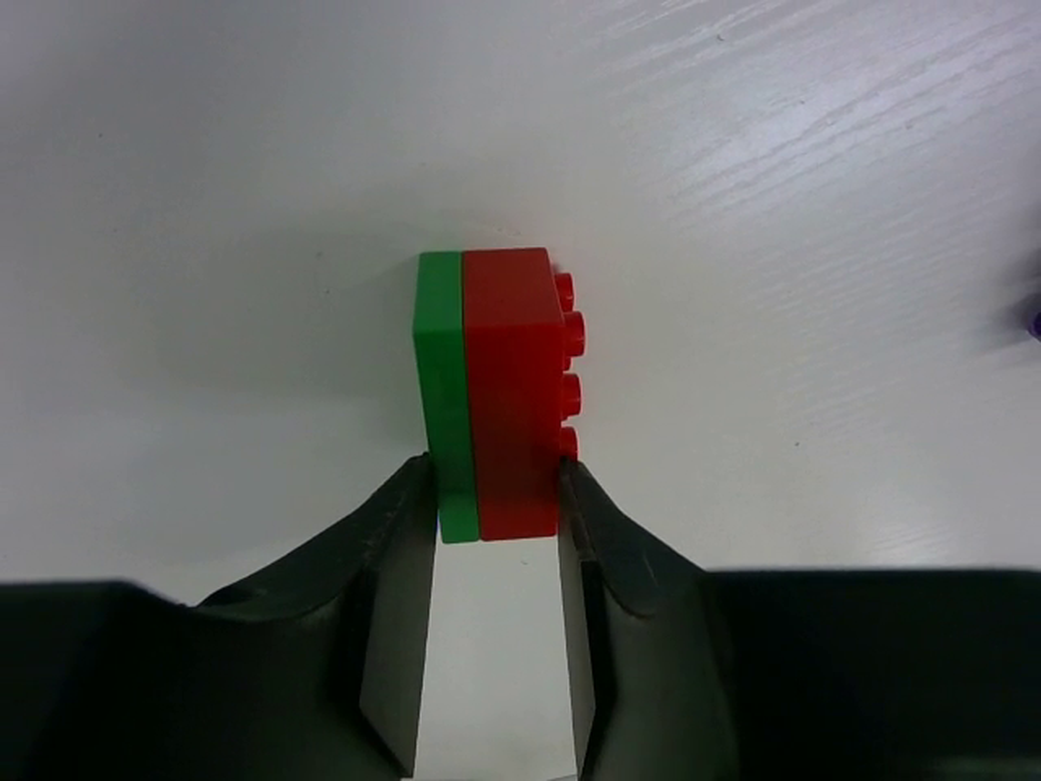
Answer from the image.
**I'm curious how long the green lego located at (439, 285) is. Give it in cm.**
Physically, the green lego located at (439, 285) is about 6.9 centimeters in length.

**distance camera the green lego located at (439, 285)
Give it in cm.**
Seen from the camera, the green lego located at (439, 285) lies at a depth of 13.0 centimeters.

